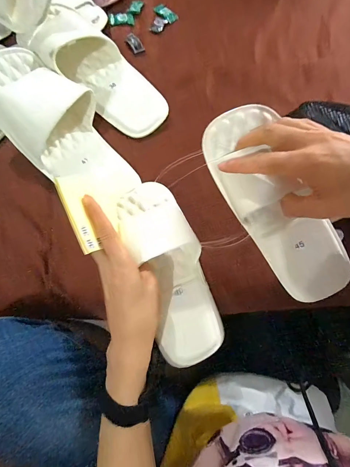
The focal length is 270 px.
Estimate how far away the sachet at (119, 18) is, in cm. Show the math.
Edges: (108, 20), (134, 19)
Actual span parallel to the image plane ≈ 4.7 cm
Span in the image = √((134 - 108)² + (20 - 19)²) = 26 px
Depth = focal length · actual span / span in the image = 270 · 4.7 / 26 = 48.8 cm
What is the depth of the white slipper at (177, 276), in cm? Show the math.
Edges: (142, 183), (202, 361)
Actual span parallel to the image plane ≈ 22.9 cm
Span in the image = √((202 - 142)² + (361 - 183)²) = 188 px
Depth = focal length · actual span / span in the image = 270 · 22.9 / 188 = 32.9 cm
